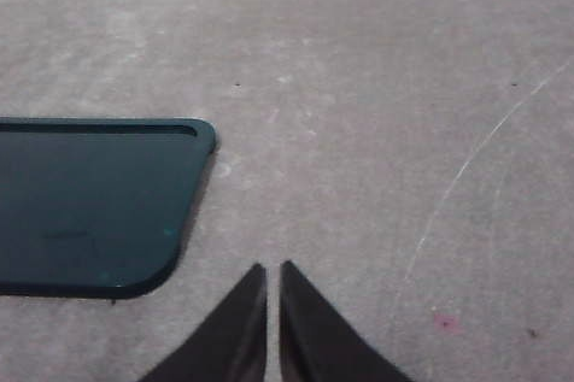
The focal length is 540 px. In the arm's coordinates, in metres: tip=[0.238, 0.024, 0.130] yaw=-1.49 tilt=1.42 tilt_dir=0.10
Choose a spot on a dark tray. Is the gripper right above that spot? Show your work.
Dark tray: pixel (18, 206)
Where the gripper would land: below the image
Gap right in the image ≈ -0.163 m
Gap up in the image ≈ 0.178 m
Image right, in the arm's axes = (cos(yaw), sin(yaw)) = (cos(-1.49), sin(-1.49)) = (0.081, -0.997)
Image up, in the arm's axes = (-sin(yaw), cos(yaw)) = (0.997, 0.081)
Move = gap right × image right + gap up × image up = -0.163 × (0.081, -0.997) + 0.178 × (0.997, 0.081) = (0.164, 0.177) m
Target = tip + move = (0.238, 0.024) + (0.164, 0.177) = (0.402, 0.201) m
Length of the move = √(0.164² + 0.177²) = 0.241 m
Lined up (within 0.02 m)? 0.241 ≥ 0.02, so no
